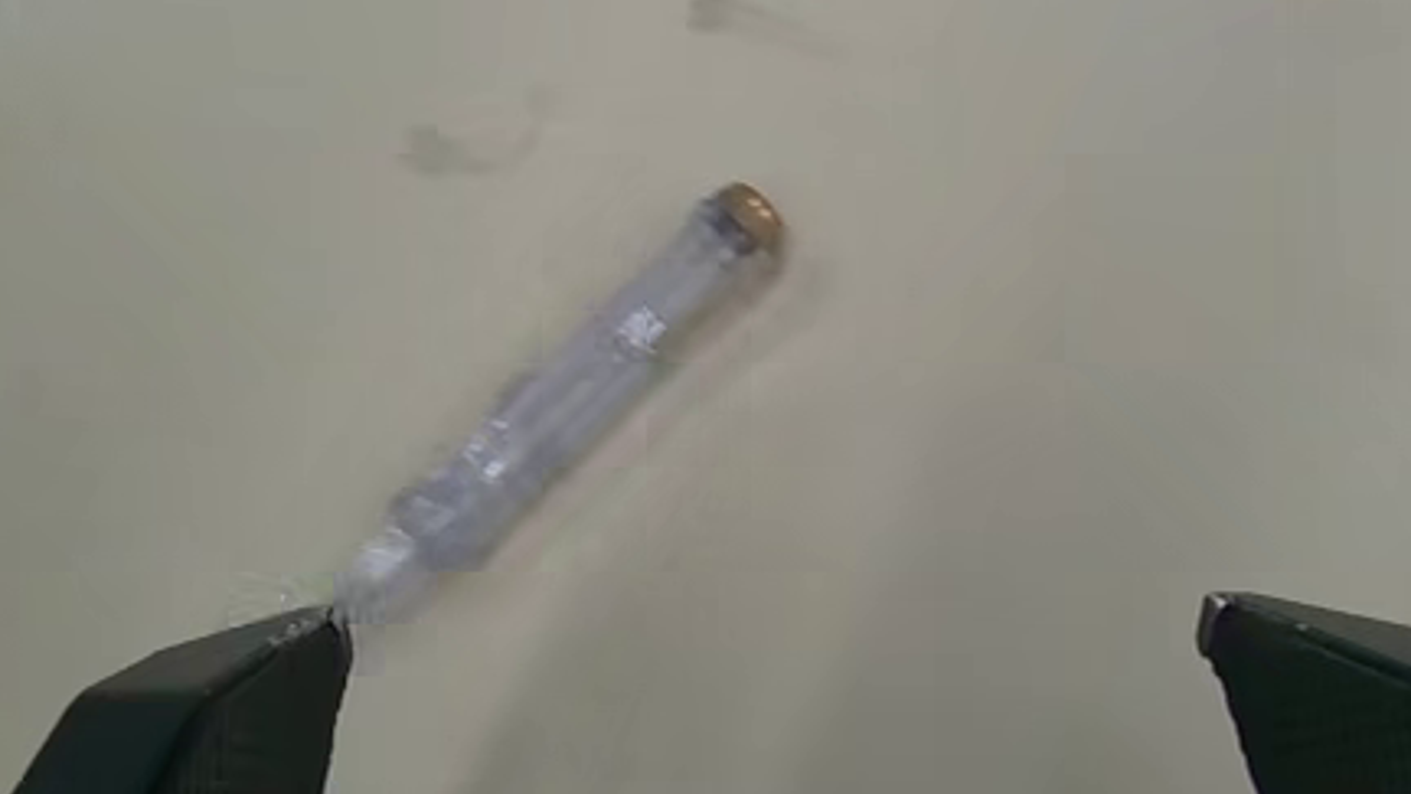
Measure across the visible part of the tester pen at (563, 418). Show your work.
Physical size ≈ 1.6 cm
Endpoints: (521, 375), (594, 449)
Apparent size = √((594 − 521)² + (449 − 375)²) = 104 px
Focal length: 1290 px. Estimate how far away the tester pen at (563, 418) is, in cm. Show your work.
Distance = focal length × physical size / apparent size = 1290 × 1.6 / 104 = 19.8 cm
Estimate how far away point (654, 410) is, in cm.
19.5
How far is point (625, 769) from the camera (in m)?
0.173
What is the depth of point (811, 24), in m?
0.215
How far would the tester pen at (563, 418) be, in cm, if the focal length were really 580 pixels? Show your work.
Distance = focal length × physical size / apparent size = 580 × 1.6 / 104 = 8.9 cm
